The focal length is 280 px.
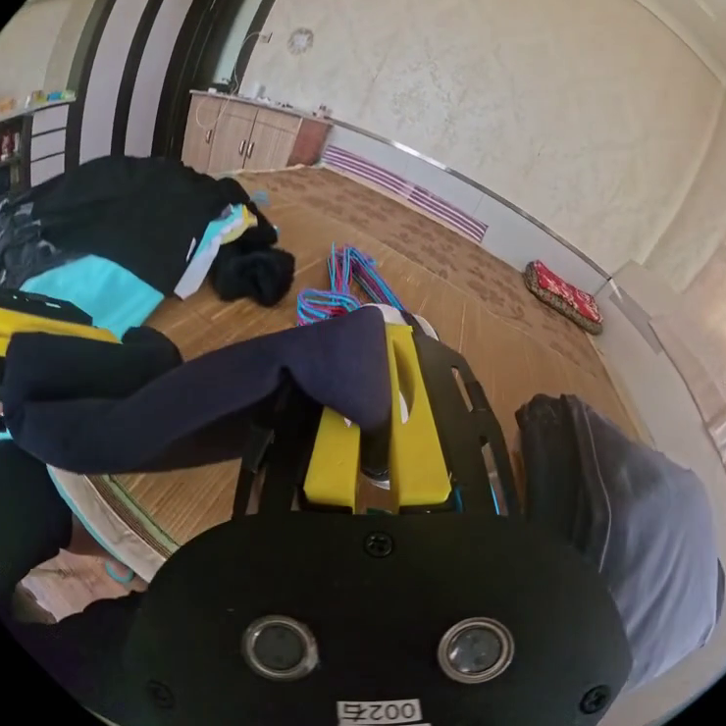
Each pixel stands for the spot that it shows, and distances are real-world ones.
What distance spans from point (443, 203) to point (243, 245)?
170.7 centimetres

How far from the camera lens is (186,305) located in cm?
45.6

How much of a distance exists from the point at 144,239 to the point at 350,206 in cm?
112.6

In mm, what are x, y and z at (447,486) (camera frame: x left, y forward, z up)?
(-21, 64, -31)

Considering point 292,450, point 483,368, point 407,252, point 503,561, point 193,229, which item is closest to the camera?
point 503,561

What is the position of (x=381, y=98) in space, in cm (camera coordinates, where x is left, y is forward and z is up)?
(-11.5, 143.0, 191.1)

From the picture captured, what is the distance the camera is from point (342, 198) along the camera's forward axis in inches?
53.59

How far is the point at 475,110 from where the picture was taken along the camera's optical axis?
1284 millimetres

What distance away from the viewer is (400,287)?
0.835 metres

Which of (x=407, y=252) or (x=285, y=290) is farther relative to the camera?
(x=407, y=252)

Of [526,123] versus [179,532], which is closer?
[179,532]

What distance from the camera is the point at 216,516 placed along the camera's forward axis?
26.7 cm

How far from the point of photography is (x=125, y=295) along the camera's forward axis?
0.369 meters

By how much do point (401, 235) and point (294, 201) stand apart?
534 mm

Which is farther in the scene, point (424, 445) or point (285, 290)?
point (285, 290)

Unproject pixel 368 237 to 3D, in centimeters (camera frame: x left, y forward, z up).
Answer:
(-2.0, 104.7, 50.5)

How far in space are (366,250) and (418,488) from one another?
0.981m

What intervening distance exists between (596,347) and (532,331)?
0.787 meters

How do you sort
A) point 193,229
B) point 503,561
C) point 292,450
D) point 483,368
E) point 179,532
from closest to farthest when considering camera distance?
point 503,561 < point 292,450 < point 179,532 < point 193,229 < point 483,368

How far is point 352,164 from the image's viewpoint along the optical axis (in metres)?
1.767

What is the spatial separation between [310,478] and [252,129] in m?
2.314

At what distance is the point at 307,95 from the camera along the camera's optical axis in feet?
5.047

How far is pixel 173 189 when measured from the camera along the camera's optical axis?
47.4cm
